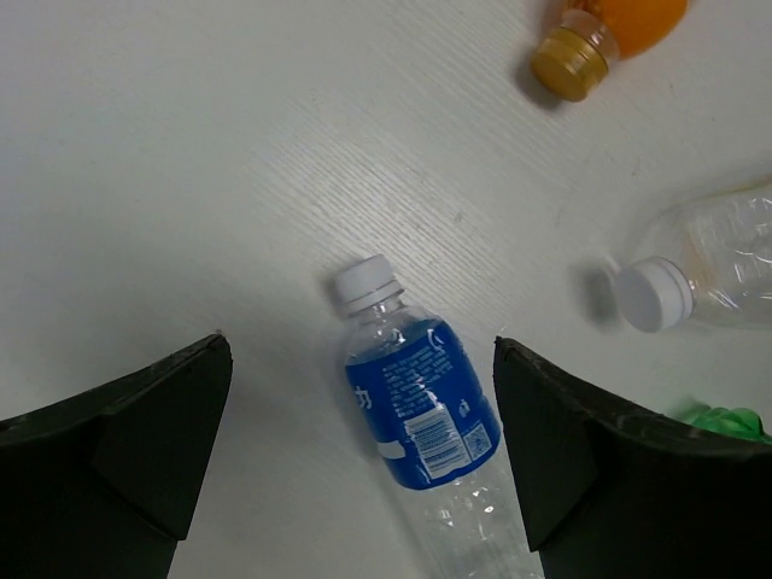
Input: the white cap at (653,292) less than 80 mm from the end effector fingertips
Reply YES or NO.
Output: NO
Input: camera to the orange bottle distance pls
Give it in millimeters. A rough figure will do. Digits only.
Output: 245
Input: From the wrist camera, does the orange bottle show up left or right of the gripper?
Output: right
